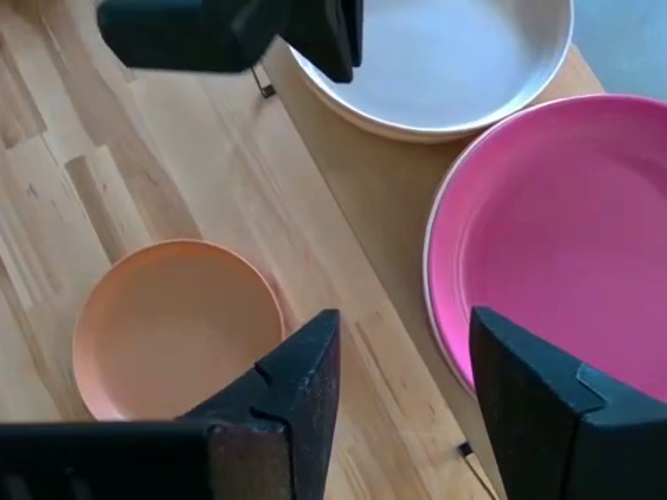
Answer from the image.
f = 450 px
If the goal is to get the pale plate at (x=441, y=63) farther from the photo's vertical midline, should I tap its left or right side?
(A) left
(B) right
(A)
Would a gripper starting at the right edge of the image have more or less risk of hitting the pale plate at (x=441, y=63) than one at the left edge?
(A) more
(B) less
(A)
After flipping this image so left swaps with right, is the magenta plate at (x=614, y=242) on the right or left?
(A) right
(B) left
(B)
